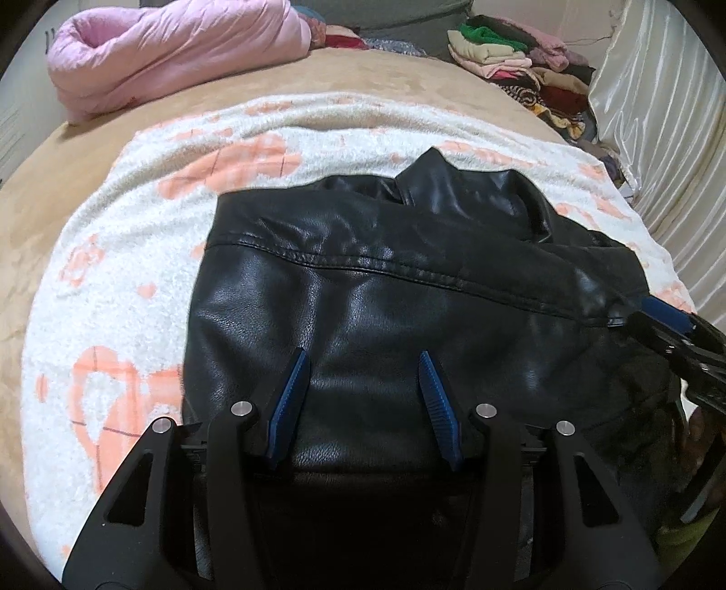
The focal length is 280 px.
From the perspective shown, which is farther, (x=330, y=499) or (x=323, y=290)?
(x=323, y=290)

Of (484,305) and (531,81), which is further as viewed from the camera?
(531,81)

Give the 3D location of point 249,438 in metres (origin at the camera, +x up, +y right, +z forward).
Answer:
(-0.041, -0.031, 0.066)

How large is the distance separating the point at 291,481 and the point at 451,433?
0.063 metres

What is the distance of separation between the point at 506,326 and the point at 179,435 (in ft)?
0.521

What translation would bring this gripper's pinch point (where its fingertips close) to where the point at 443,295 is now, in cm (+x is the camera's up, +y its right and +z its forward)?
(3.2, 4.2, 0.9)

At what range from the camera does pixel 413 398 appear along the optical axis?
0.358 feet

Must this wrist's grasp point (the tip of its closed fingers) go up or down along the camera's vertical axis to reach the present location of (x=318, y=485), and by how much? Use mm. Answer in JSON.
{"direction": "down", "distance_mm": 39}

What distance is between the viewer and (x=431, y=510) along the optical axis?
0.087m

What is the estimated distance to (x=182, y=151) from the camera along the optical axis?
0.740 feet

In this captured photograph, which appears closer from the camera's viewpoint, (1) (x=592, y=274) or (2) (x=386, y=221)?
(2) (x=386, y=221)

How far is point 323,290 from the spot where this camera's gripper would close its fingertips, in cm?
3.9

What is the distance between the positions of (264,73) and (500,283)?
76.7cm

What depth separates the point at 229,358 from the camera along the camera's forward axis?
105 millimetres

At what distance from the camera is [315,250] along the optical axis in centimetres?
14.1

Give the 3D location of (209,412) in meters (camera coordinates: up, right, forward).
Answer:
(-0.049, -0.061, 0.092)

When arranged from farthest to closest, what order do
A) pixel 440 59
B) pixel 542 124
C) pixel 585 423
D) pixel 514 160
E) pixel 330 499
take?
pixel 440 59 → pixel 542 124 → pixel 514 160 → pixel 585 423 → pixel 330 499

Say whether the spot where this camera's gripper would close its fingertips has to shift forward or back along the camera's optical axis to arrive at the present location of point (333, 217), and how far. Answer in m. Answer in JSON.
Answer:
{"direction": "forward", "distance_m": 0.022}

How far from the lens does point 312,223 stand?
149 mm

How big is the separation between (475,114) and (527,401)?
63.4cm

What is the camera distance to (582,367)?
0.138 m

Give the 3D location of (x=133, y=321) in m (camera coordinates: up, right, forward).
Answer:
(-0.021, -0.153, 0.140)

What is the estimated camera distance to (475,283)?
14.8 cm

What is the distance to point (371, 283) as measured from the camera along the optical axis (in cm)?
13.4

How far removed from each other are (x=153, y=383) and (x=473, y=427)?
0.164 metres

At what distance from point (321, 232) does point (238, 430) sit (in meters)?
0.107

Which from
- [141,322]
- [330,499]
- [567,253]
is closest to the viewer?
[330,499]
